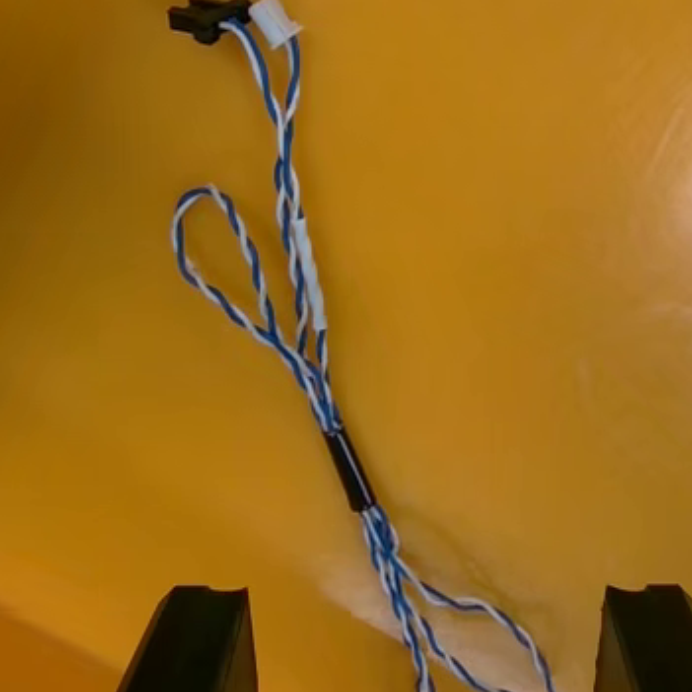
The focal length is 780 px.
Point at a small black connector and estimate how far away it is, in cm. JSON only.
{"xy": [204, 20], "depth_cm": 13.0}
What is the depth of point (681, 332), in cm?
16.3
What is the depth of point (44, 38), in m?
0.140
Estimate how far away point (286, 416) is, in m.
0.164
